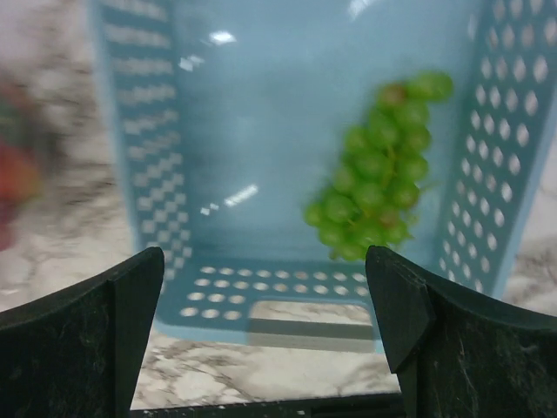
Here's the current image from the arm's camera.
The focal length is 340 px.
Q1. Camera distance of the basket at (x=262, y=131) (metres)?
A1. 0.244

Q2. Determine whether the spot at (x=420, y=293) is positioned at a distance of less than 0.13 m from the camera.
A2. Yep

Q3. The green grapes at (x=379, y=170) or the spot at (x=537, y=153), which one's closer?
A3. spot at (x=537, y=153)

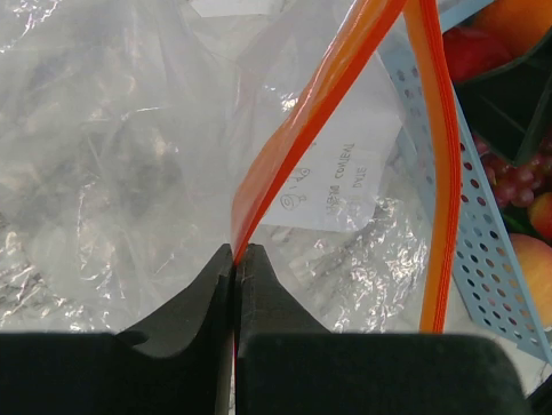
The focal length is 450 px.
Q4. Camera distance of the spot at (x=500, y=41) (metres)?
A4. 0.333

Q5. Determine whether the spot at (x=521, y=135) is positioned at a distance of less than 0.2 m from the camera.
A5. Nope

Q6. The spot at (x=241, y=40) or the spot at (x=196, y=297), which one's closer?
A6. spot at (x=196, y=297)

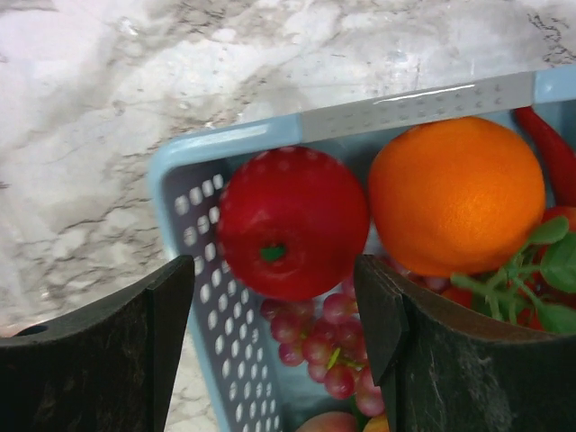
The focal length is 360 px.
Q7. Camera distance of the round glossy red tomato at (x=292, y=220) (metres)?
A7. 0.154

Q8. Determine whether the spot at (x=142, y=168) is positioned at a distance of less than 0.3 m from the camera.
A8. Yep

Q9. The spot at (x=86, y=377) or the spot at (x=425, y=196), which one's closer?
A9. spot at (x=86, y=377)

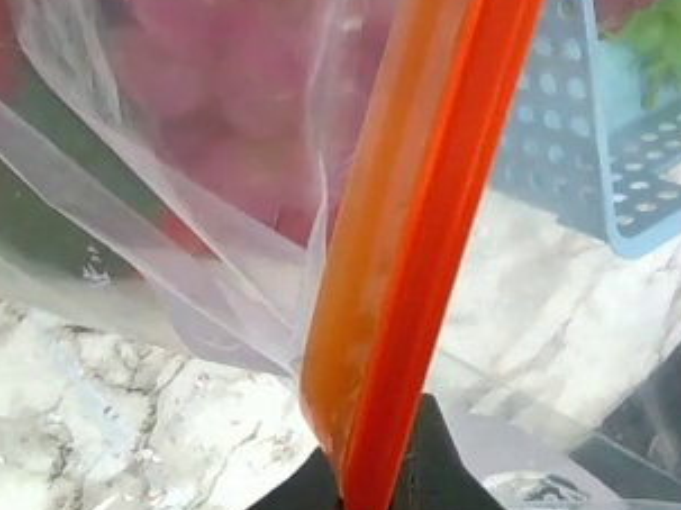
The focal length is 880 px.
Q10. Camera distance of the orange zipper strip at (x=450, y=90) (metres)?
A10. 0.091

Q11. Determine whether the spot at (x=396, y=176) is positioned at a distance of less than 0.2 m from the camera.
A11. Yep

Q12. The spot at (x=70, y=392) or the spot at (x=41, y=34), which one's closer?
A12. spot at (x=41, y=34)

